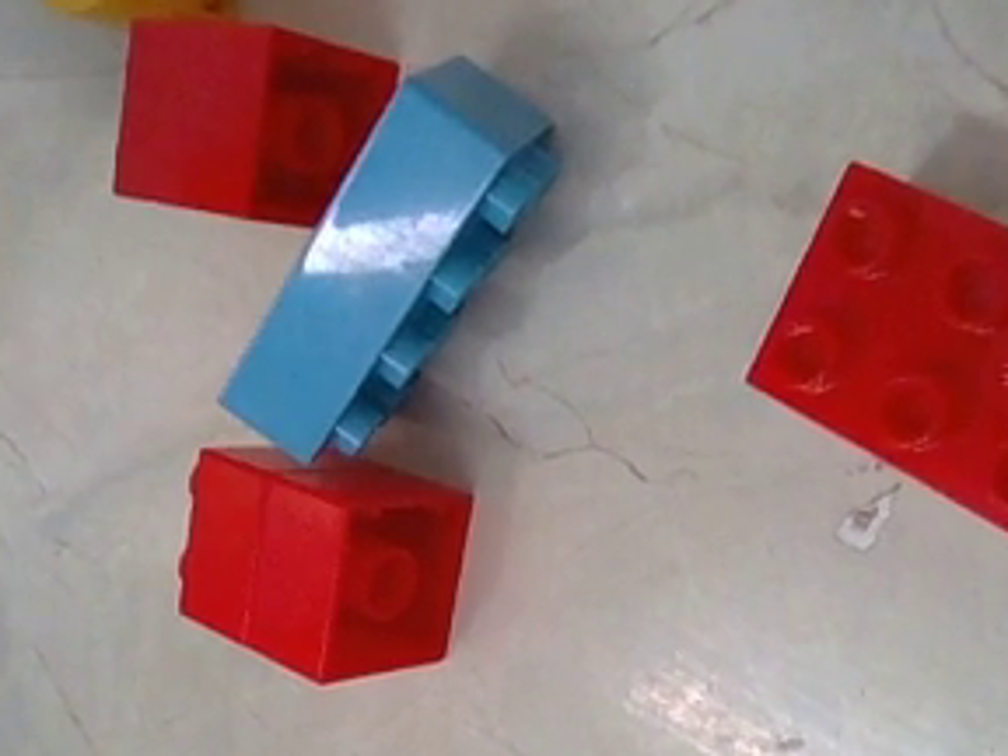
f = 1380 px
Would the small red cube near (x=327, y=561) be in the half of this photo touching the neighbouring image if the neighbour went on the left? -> yes
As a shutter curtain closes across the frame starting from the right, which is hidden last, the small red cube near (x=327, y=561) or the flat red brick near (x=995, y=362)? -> the small red cube
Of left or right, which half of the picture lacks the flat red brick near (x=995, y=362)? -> left
